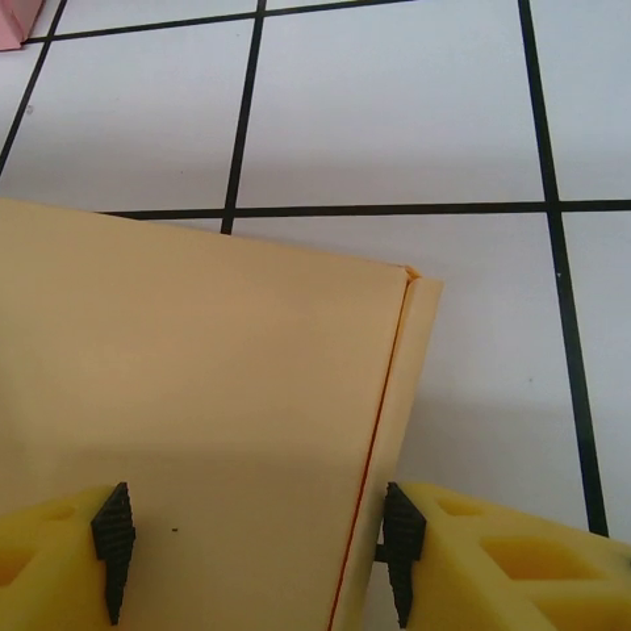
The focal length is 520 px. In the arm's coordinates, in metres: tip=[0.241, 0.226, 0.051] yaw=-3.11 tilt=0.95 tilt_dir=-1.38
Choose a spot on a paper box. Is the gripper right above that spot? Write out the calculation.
Paper box: pixel (129, 356)
Where the gripper would land: (264, 516)
Error right in the image ≈ -0.029 m
Error up in the image ≈ 0.035 m
Image right, in the arm's axes = (cos(yaw), sin(yaw)) = (cos(-3.11), sin(-3.11)) = (-1.000, -0.032)
Image up, in the arm's axes = (-sin(yaw), cos(yaw)) = (0.032, -1.000)
Move = error right * image right + error up * image up = -0.029 * (-1.000, -0.032) + 0.035 * (0.032, -1.000) = (0.030, -0.034) m
New position = tip + move = (0.241, 0.226) + (0.030, -0.034) = (0.271, 0.192) m
Distance to move = sqrt(0.030^2 + (-0.034)^2) = 0.045 m
Lined up (within 0.02 m)? 0.045 >= 0.02, so no
